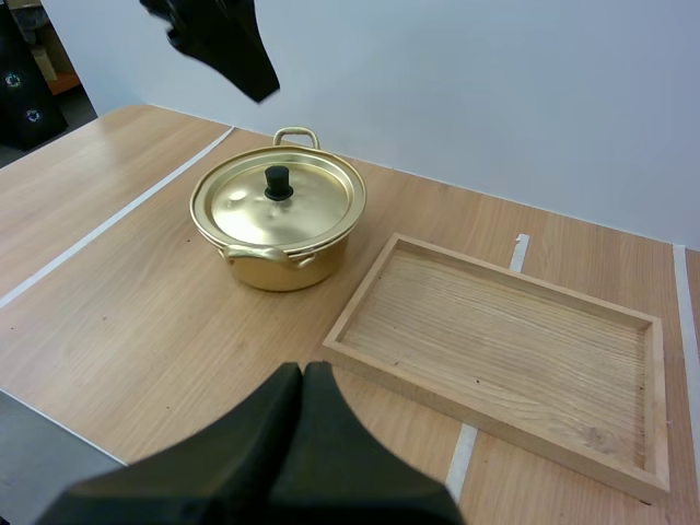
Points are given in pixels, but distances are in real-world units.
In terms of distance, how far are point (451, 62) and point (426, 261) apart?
220 millimetres

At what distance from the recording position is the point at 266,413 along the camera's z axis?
0.082 meters

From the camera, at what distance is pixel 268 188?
41.1 cm

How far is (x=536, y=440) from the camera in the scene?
30.8 centimetres

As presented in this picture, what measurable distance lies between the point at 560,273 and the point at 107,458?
1.463 ft

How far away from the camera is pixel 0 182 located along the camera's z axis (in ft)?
1.832

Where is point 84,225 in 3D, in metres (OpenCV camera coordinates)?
(-0.317, -0.047, 0.498)

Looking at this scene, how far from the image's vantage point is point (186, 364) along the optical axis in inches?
14.52

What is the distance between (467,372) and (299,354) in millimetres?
146

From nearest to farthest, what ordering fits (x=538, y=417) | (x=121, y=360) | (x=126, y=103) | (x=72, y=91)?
(x=538, y=417)
(x=121, y=360)
(x=126, y=103)
(x=72, y=91)

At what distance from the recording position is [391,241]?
0.449 meters

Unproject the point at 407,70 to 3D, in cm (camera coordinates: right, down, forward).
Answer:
(6.2, -22.5, 48.8)

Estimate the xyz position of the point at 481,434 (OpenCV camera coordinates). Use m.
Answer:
(0.100, 0.131, 0.328)

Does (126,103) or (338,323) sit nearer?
(338,323)

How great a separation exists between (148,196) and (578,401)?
52.3 cm

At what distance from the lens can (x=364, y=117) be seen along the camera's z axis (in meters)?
0.555

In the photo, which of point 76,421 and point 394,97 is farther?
point 394,97

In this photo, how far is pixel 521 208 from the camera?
529 millimetres

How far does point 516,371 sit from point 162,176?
494 millimetres

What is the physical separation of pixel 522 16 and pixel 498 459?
0.397m

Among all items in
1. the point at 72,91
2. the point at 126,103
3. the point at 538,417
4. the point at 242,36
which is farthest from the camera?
the point at 72,91

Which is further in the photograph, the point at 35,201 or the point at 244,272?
the point at 35,201

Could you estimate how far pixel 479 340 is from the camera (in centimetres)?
38.0
